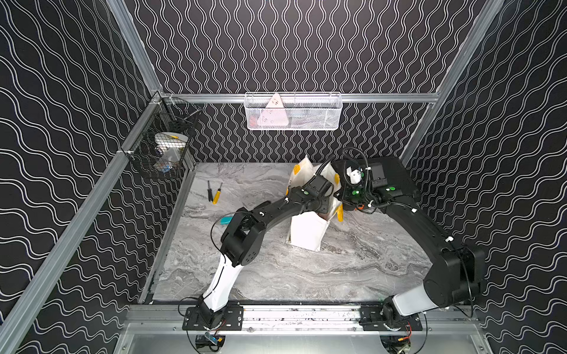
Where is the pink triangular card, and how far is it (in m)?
(273, 114), 0.881 m
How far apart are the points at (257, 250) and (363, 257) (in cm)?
52.9
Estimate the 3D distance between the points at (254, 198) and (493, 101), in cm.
96.2
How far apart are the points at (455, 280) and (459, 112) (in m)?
0.720
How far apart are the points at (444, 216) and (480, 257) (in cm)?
56.1
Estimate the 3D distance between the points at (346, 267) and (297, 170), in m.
0.435
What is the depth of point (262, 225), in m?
0.545
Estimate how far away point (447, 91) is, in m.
0.910
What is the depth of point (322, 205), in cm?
85.3
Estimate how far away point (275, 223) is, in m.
0.608
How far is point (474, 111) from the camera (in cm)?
78.2
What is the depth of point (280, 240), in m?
0.946
